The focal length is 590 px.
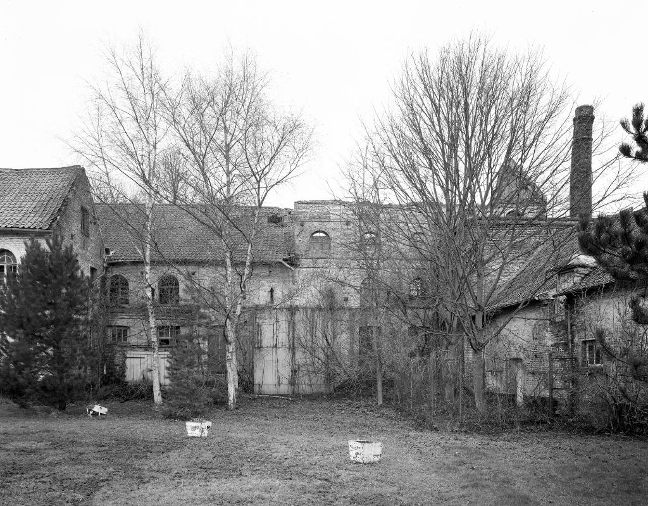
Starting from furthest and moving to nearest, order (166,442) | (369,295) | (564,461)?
(369,295) → (166,442) → (564,461)

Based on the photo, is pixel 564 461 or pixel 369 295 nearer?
pixel 564 461

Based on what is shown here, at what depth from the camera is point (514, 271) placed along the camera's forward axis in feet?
65.5

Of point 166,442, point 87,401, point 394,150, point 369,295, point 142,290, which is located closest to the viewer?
point 166,442

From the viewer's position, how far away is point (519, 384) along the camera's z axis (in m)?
18.8

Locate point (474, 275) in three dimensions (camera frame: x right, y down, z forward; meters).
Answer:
(4.08, 0.60, 16.11)

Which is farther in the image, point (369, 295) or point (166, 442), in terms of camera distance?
point (369, 295)

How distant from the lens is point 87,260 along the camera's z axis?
24859 mm

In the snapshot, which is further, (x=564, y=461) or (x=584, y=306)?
(x=584, y=306)

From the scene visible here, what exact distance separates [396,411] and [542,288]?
5.91m

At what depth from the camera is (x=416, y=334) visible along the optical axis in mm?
21406

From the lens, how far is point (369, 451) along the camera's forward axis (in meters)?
10.1

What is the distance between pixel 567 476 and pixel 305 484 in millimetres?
4133

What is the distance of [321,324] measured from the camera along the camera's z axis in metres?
24.1

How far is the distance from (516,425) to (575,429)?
1.29 m

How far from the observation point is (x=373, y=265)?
21078mm

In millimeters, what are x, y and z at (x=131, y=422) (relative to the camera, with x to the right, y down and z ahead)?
(-5202, 4561, 16016)

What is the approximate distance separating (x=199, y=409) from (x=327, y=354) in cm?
768

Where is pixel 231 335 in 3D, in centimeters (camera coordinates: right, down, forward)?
(-301, 267, 1925)

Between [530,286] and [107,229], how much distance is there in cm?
2041

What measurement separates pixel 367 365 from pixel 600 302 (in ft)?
31.7

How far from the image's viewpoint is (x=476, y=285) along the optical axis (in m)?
15.8

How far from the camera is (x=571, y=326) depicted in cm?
1650
